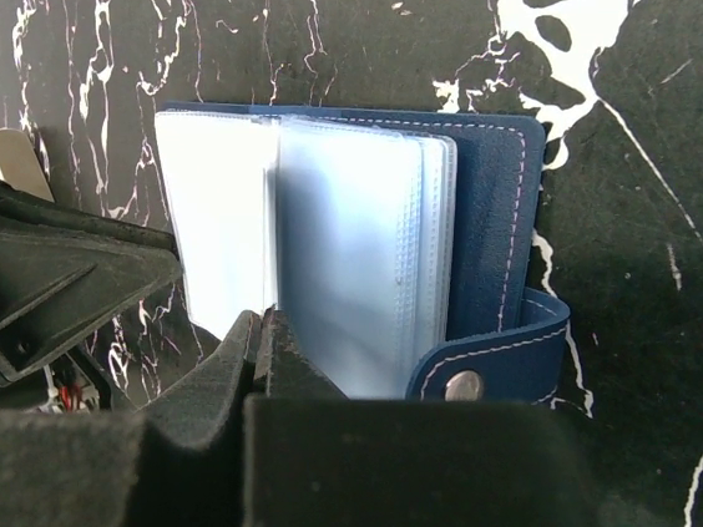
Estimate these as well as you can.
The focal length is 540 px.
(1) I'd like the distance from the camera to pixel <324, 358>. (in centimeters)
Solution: 17.2
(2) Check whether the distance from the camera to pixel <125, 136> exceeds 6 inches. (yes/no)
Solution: Yes.
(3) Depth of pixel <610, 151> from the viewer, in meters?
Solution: 0.119
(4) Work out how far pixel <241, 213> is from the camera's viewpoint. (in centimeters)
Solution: 18.2
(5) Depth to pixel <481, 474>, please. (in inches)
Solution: 1.3
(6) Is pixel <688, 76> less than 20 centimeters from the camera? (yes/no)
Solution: Yes.
